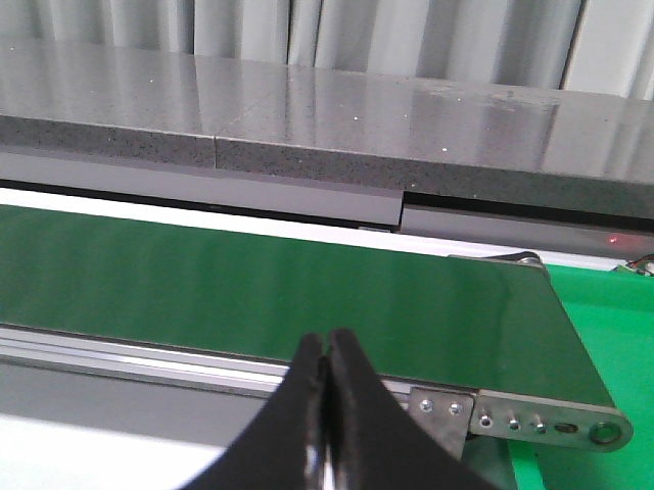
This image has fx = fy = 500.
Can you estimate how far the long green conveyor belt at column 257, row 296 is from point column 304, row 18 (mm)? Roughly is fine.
895 mm
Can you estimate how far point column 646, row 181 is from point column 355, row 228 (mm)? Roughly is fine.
322 mm
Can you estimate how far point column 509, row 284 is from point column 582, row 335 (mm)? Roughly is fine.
123 mm
